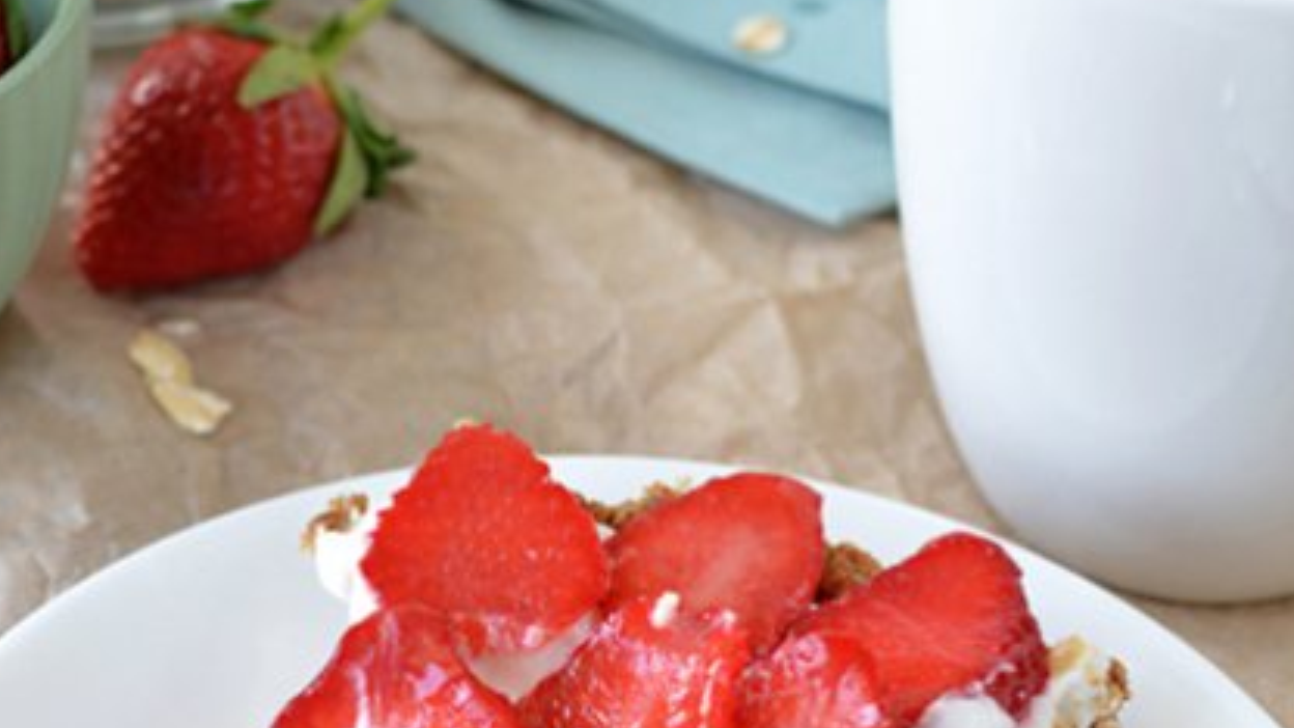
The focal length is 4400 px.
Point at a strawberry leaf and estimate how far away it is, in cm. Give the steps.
Position in the image: (359, 160)
Endpoints: (328, 234), (359, 94)
Size in the image = sqrt((359 - 328)^2 + (234 - 94)^2) = 143 px
Real size ≈ 2.2 cm
Distance = focal length * real size / size in the image = 4400 * 2.2 / 143 = 67.7 cm
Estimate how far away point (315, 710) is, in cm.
51.5
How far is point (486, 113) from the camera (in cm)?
71.4
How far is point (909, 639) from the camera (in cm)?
52.3
